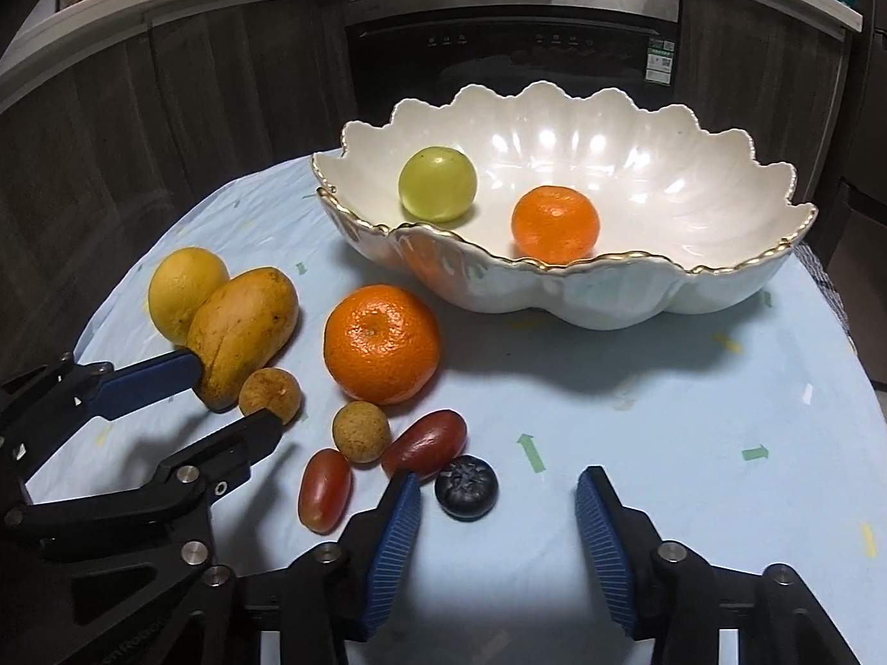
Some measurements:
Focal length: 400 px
Could you estimate how far the green round fruit at pixel (x=436, y=183) is from the camera?
~0.203 m.
Estimate the actual length of the dark red oblong fruit at pixel (x=427, y=442).
~0.032 m.
Not the length, the width: how wide is the dark blueberry at pixel (x=465, y=487)?
~0.021 m.
Say which is nearer to the lens: the small tangerine at pixel (x=555, y=223) or the dark red oblong fruit at pixel (x=427, y=442).
The dark red oblong fruit.
Compare the depth of the white scalloped gold-rimmed bowl at pixel (x=717, y=292) and the yellow round citrus at pixel (x=185, y=293); which is closer to the camera?
The white scalloped gold-rimmed bowl.
Teleop here, how wide is the dark red oblong fruit at pixel (x=427, y=442) so I can set the jaws?
~0.018 m.
